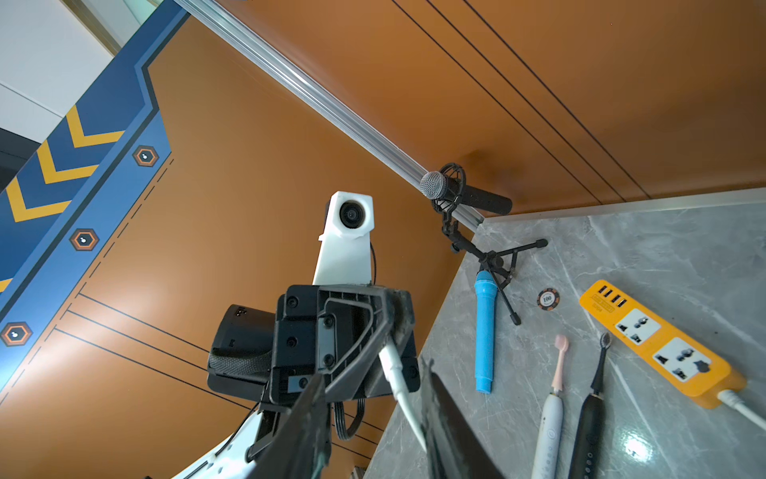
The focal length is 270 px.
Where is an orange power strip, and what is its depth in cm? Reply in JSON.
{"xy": [659, 345], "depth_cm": 31.4}
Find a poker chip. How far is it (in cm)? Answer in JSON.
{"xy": [547, 298], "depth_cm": 49.0}
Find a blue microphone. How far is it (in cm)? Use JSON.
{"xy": [483, 336], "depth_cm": 53.4}
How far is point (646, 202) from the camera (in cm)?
43.8
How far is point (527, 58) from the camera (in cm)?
36.2
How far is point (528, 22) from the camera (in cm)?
32.6
